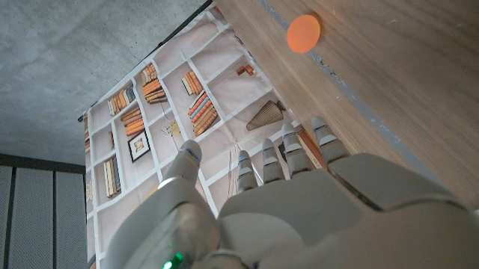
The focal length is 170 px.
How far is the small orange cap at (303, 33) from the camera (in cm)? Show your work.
Actual span ≈ 4.3 cm
Edges: (292, 22), (315, 45)
Span in pixels = sqrt((315 - 292)^2 + (45 - 22)^2) = 33 px
Depth = focal length * actual span / span in pixels = 170 * 4.3 / 33 = 22.2 cm
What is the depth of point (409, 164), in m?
0.200
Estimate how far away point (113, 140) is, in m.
0.723
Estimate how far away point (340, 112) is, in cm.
27.7
